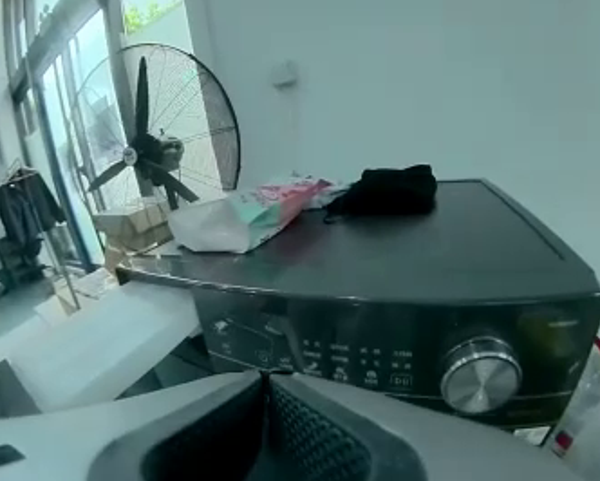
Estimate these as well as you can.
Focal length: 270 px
Depth reading at the control knob at (479, 377)?

178 millimeters

Tell me the distance between the camera and point (243, 223).

343 millimeters

closest to cam between point (279, 187) and point (407, 270)?

point (407, 270)

